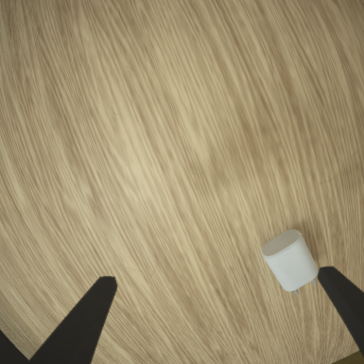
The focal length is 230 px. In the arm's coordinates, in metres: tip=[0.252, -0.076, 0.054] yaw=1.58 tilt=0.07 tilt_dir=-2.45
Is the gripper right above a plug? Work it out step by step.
Plug: pixel (290, 260)
Going straight down, the gripper lands at: (215, 215)
Gap right in the picture ≈ 0.058 m
Gap up in the picture ≈ -0.031 m
Picture right, in the arm's axes = (cos(yaw), sin(yaw)) = (cos(1.58), sin(1.58)) = (-0.009, 1.000)
Picture up, in the arm's axes = (-sin(yaw), cos(yaw)) = (-1.000, -0.009)
Move = gap right * picture right + gap up * picture up = 0.058 * (-0.009, 1.000) + (-0.031) * (-1.000, -0.009) = (0.030, 0.058) m
New position = tip + move = (0.252, -0.076) + (0.030, 0.058) = (0.282, -0.018) m
Distance to move = sqrt(0.030^2 + 0.058^2) = 0.065 m
Lined up (within 0.02 m)? 0.065 >= 0.02, so no
